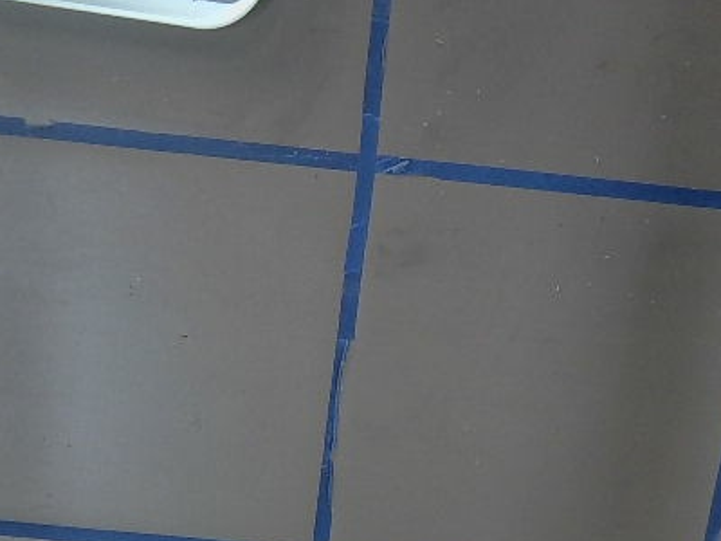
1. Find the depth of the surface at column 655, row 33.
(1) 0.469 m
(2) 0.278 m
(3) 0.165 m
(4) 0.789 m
(1)
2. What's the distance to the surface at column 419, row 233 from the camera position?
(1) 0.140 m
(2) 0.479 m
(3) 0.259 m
(2)
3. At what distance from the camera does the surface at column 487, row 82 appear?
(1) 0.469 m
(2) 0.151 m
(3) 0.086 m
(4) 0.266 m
(1)
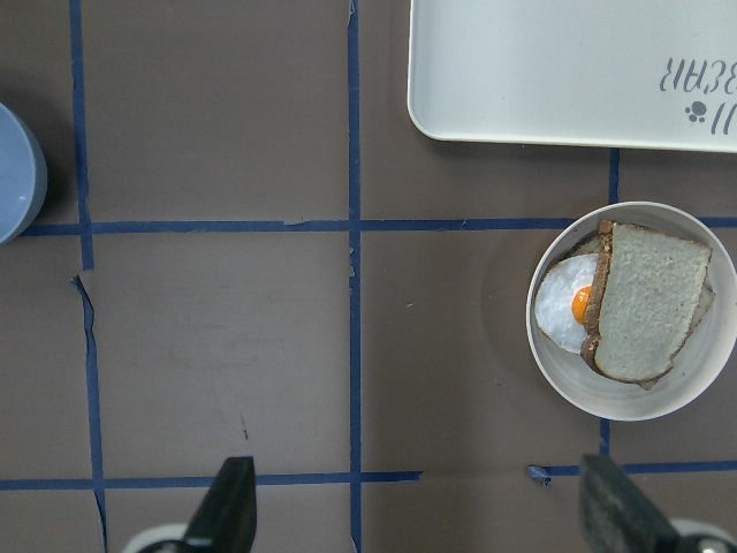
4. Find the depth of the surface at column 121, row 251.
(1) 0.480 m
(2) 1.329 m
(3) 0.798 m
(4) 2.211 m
(1)
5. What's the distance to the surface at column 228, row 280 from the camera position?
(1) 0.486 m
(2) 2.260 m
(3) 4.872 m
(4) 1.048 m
(1)
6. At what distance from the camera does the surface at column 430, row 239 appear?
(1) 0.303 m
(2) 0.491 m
(2)
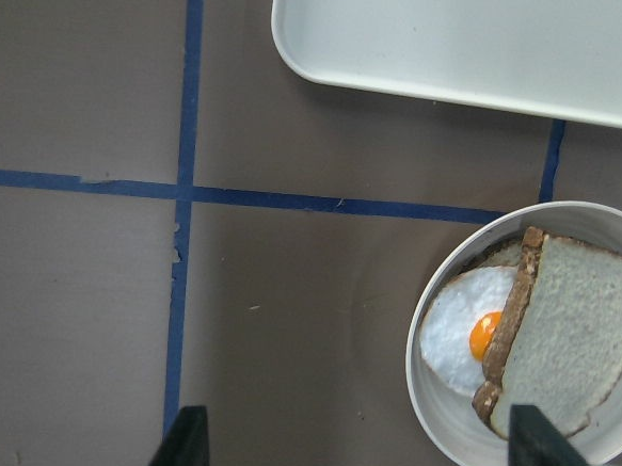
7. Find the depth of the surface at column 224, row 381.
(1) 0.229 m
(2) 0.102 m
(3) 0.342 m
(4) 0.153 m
(3)
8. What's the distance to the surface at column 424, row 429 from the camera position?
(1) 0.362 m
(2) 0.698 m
(1)
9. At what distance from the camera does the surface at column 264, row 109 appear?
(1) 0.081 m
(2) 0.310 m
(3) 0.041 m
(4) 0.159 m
(2)
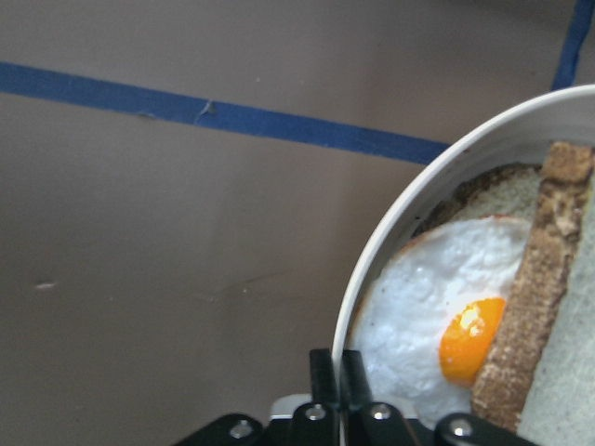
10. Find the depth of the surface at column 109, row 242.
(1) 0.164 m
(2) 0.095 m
(1)
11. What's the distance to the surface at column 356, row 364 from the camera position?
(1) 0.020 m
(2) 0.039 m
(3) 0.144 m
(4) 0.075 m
(3)
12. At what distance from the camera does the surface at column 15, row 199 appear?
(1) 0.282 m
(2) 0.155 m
(2)
